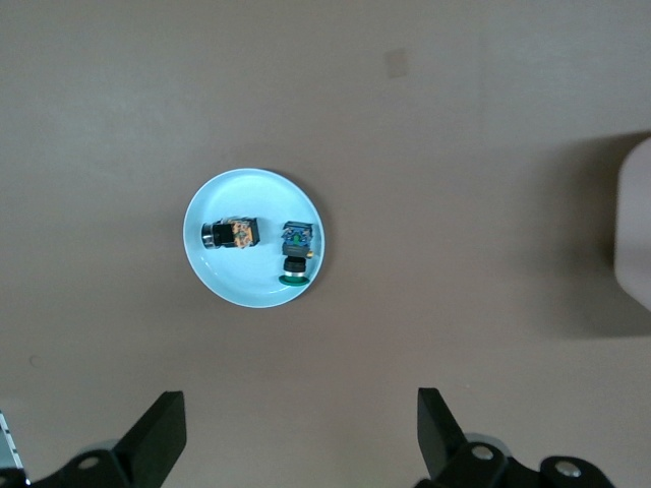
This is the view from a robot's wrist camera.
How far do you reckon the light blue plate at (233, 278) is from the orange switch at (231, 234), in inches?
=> A straight line from the light blue plate at (233, 278) to the orange switch at (231, 234) would be 2.8 inches long.
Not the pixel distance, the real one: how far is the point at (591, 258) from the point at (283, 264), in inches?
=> Measured in 3D, the distance from the point at (591, 258) to the point at (283, 264) is 15.1 inches.
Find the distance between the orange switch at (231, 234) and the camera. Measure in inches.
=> The distance from the camera to the orange switch at (231, 234) is 19.4 inches.
